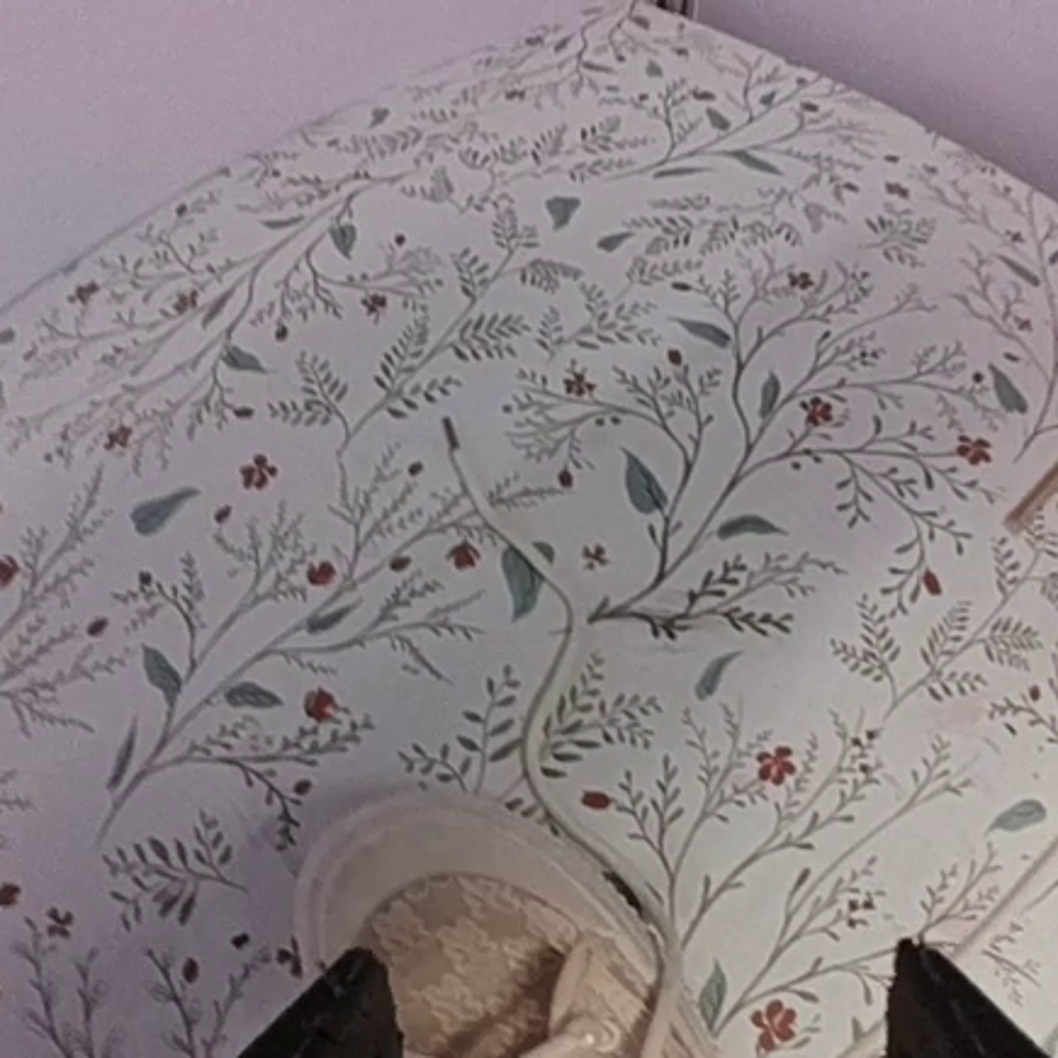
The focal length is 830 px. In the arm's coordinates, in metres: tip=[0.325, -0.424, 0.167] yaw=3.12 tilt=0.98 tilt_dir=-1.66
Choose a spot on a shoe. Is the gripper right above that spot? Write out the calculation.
Shoe: pixel (516, 954)
Spot straight below the gripper: (597, 1005)
Error right in the picture: about -0.021 m
Error up in the picture: about 0.014 m
Picture right, in the arm's axes = (cos(yaw), sin(yaw)) = (cos(3.12), sin(3.12)) = (-1.000, 0.022)
Picture up, in the arm's axes = (-sin(yaw), cos(yaw)) = (-0.022, -1.000)
Move = error right * picture right + error up * picture up = -0.021 * (-1.000, 0.022) + 0.014 * (-0.022, -1.000) = (0.021, -0.014) m
Target = tip + move = (0.325, -0.424) + (0.021, -0.014) = (0.346, -0.438) m
Length of the move = sqrt(0.021^2 + (-0.014)^2) = 0.025 m
Lined up (within 0.02 m)? 0.025 >= 0.02, so no
